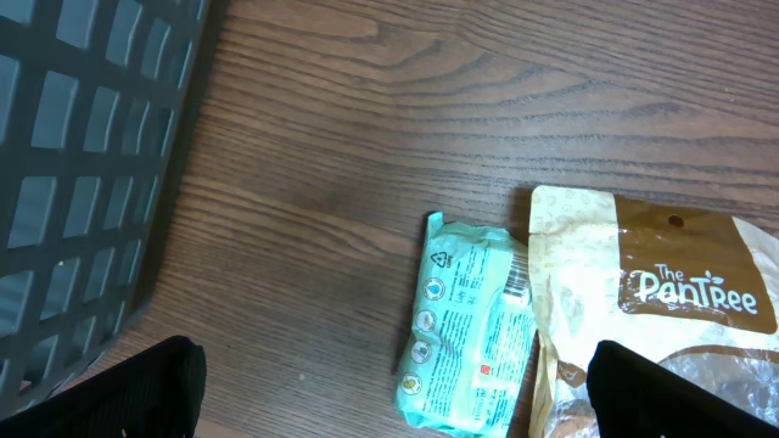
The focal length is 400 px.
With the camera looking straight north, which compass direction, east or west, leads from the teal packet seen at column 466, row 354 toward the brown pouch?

east

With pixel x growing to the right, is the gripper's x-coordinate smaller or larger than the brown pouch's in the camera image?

smaller

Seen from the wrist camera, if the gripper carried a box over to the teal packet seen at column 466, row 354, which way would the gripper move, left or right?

right

